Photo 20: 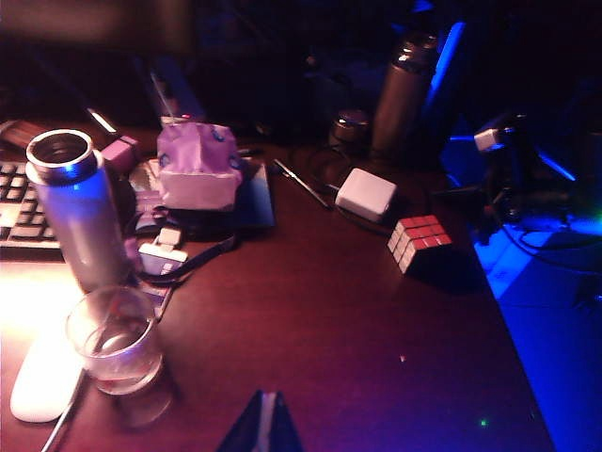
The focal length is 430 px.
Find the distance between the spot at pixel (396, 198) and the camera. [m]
0.723 meters
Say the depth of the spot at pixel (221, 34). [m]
0.944 meters
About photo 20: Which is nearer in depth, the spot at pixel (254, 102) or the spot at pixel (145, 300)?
the spot at pixel (145, 300)
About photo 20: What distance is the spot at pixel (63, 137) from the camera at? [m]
0.418 meters
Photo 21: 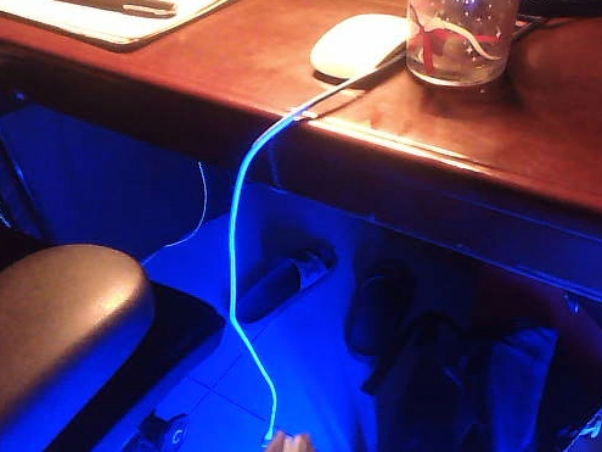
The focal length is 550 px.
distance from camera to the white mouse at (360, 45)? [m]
0.418 meters
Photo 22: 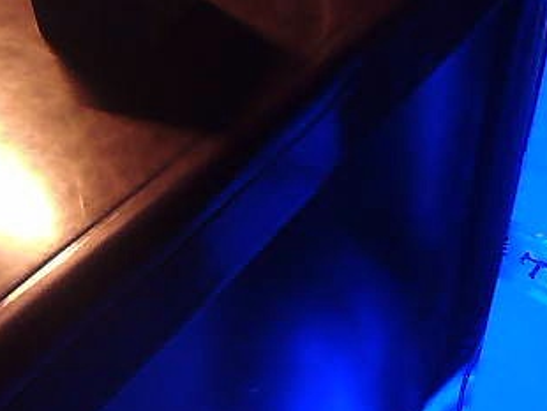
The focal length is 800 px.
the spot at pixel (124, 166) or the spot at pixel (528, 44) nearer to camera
the spot at pixel (124, 166)
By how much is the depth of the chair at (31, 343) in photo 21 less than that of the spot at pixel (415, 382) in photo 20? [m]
0.189 meters
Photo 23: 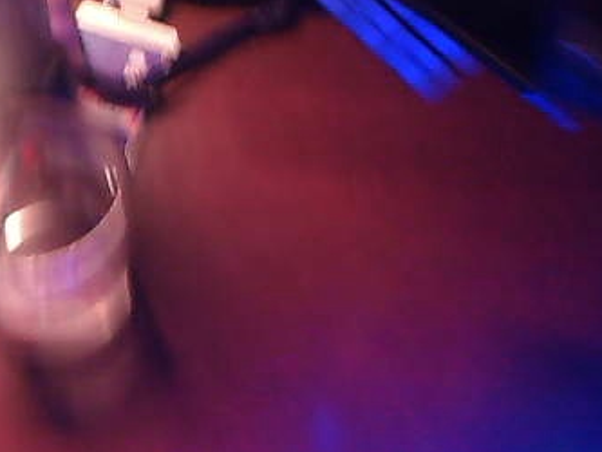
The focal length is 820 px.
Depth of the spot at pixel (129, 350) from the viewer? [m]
0.388 meters
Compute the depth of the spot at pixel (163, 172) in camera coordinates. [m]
0.431 meters
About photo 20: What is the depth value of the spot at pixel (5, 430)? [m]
0.413 meters
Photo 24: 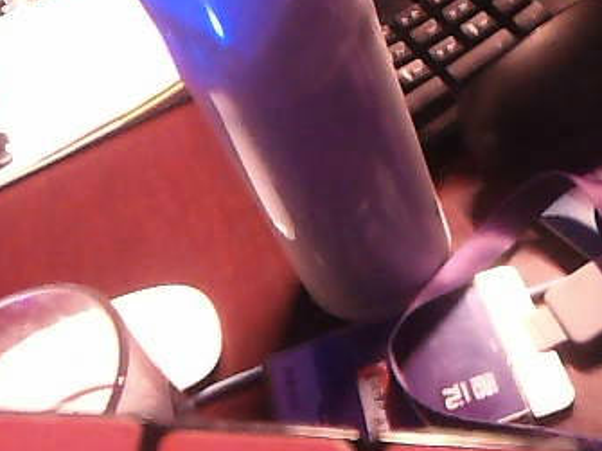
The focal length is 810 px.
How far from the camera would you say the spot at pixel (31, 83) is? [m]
0.539 meters
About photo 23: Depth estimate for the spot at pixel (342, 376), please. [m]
0.399 meters
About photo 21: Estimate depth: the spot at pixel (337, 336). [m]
1.154 meters
